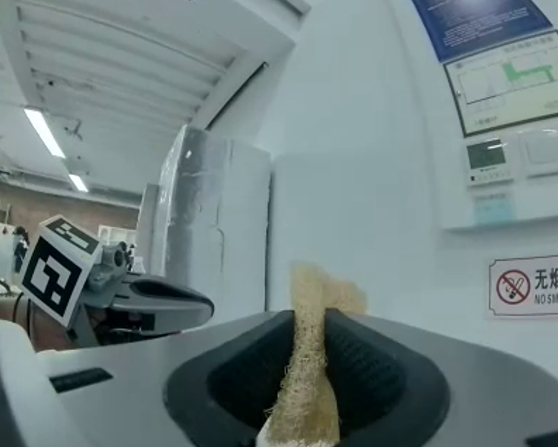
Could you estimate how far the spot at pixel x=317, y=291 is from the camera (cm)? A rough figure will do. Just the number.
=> 11
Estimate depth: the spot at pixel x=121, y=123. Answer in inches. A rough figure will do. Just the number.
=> 81
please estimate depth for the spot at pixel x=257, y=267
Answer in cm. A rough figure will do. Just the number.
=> 78
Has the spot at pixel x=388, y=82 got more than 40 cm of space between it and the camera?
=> yes
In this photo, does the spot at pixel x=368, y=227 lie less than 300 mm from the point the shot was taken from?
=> no
